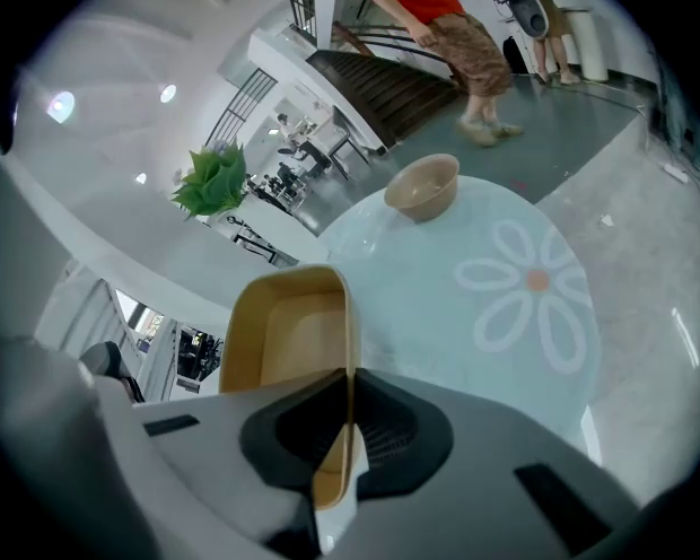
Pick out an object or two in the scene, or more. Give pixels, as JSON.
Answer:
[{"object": "container", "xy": [286, 329]}]

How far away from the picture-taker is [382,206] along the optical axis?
0.34 m

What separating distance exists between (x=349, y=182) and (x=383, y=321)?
8.024 ft

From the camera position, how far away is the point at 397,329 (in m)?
0.19

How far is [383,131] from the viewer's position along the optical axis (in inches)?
61.94

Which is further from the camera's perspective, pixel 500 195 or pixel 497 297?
pixel 500 195

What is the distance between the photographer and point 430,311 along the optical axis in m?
0.17

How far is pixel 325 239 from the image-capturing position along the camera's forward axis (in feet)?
1.47

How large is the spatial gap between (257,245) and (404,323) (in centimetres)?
324.7

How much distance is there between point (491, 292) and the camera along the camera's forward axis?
13.5 cm

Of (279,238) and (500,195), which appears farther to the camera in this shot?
(279,238)

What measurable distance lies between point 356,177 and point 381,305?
7.754 feet

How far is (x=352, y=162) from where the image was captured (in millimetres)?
2470

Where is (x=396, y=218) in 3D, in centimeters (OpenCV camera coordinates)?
(8.2, -10.9, 28.5)

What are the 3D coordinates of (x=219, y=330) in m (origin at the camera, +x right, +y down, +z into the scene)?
(-0.423, 0.162, 0.462)

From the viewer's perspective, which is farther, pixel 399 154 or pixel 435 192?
pixel 399 154

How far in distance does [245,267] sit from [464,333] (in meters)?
0.58

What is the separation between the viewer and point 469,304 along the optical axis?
14.7 centimetres
